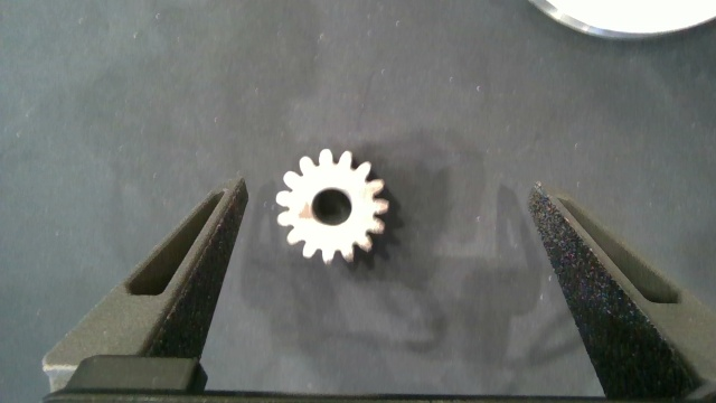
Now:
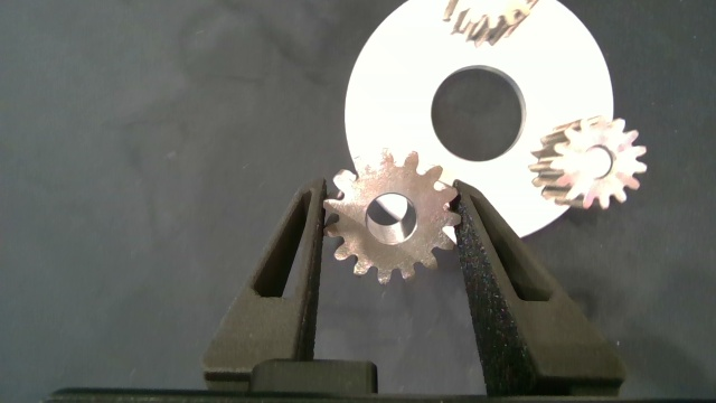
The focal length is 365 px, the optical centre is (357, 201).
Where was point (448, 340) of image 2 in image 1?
[537, 169]
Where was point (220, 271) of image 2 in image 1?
[258, 26]
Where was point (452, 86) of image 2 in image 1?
out of view
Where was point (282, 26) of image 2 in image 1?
out of view
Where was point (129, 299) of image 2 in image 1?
[123, 47]
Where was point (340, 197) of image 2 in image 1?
on the gripper
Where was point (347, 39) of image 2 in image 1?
out of view
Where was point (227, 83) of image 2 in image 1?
out of view
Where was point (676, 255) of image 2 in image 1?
out of view
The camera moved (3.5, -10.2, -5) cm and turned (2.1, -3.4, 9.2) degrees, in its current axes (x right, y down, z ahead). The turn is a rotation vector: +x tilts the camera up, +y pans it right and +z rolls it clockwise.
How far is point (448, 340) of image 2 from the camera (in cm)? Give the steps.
Match in image 1: (537, 169)
Lens distortion: small
With the camera's turn undone = (537, 169) rotated by (-2.1, 3.4, -9.2) degrees = (557, 151)
Shift in y = 151 - 340 = -189 px
Pixels from centre = 151 - 201 = -50 px
Depth = (focal length * move down - pixels from centre * move ahead) / shift = (365 * (-10.2) - (-50) * (-5)) / (-189) = (-3723 - 250) / (-189) = -3973 / (-189) = 21.0 cm
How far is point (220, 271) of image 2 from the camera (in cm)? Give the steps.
Match in image 1: (258, 26)
Lens distortion: small
With the camera's turn undone = (258, 26) rotated by (-2.1, 3.4, -9.2) degrees = (258, 60)
Shift in y = 60 - 271 = -211 px
Pixels from centre = 60 - 201 = -141 px
Depth = (focal length * move down - pixels from centre * move ahead) / shift = (365 * (-10.2) - (-141) * (-5)) / (-211) = (-3723 - 705) / (-211) = -4428 / (-211) = 21.0 cm
